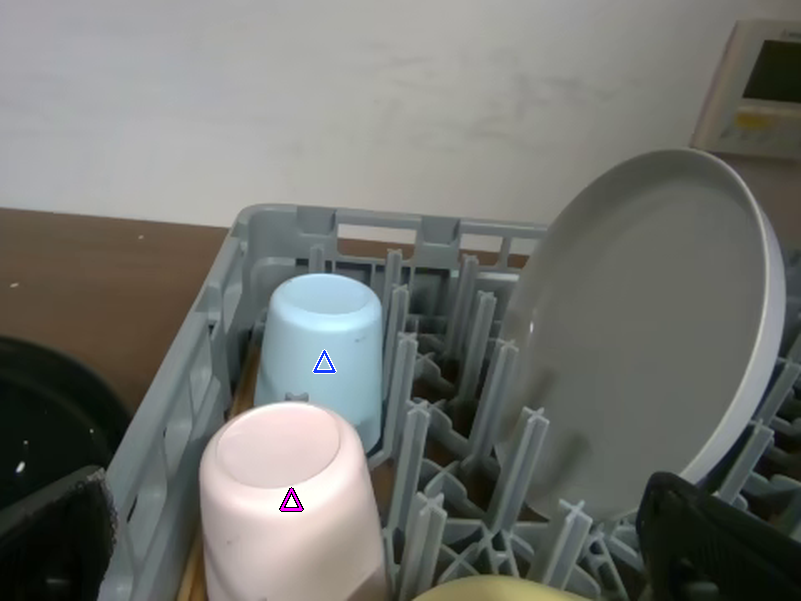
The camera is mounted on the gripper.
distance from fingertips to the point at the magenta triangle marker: 8.4 cm.
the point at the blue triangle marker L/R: Left.
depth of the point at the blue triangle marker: 26.0 cm.
